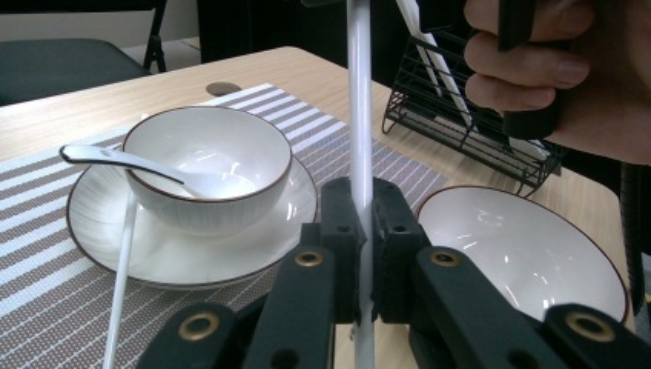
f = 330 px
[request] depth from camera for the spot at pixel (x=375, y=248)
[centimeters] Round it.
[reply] 9 centimeters.
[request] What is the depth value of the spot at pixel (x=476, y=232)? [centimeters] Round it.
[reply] 24 centimeters.
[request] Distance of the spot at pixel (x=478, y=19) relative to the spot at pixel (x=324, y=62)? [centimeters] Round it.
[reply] 51 centimeters.
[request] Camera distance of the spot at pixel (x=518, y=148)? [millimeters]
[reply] 401 millimeters.
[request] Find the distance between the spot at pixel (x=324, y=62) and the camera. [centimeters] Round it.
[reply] 63 centimeters.
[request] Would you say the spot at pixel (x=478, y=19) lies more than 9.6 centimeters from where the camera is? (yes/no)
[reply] Yes.
